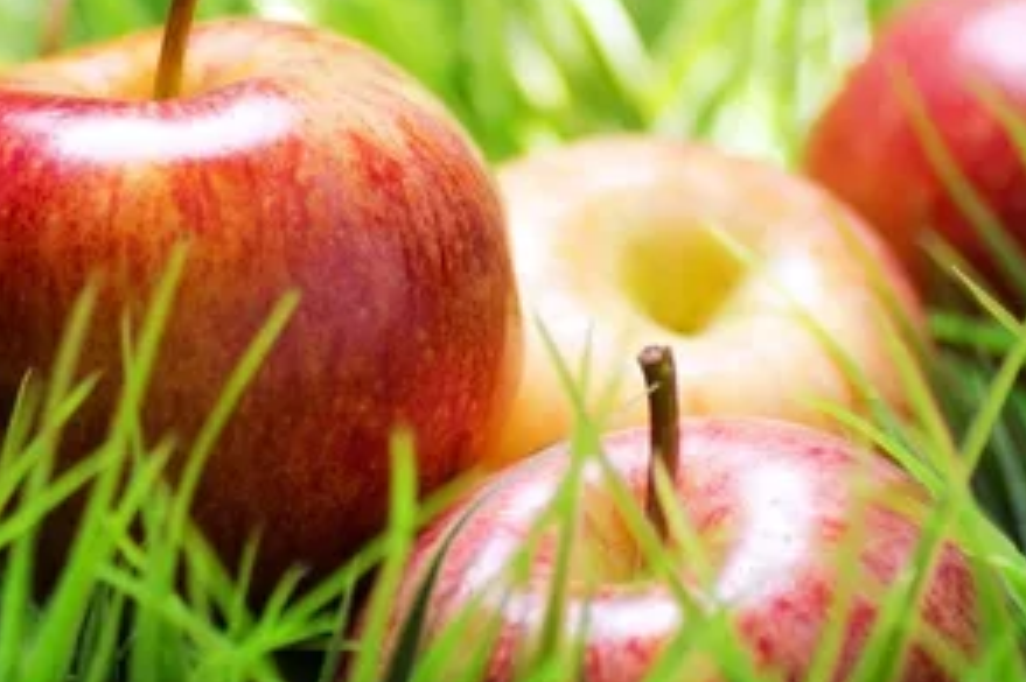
please estimate depth for the apple with yellow patch @ (698, 292)
Round it.
=> 0.55 meters
